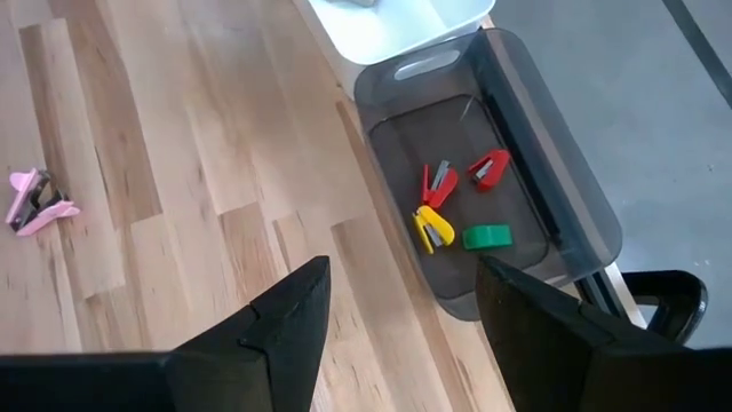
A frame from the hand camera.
3D dist the white bin at <400, 26> to point <583, 323>: 14.5 inches
the red stapler remover at <492, 168> depth from viewpoint: 12.7 inches
3D distance between the red stapler remover at <492, 168> and point <642, 26>: 61.1 inches
the white bin at <400, 26> camera depth: 14.7 inches
point <707, 73> vs the smoky grey bin at <570, 218> farther: point <707, 73>
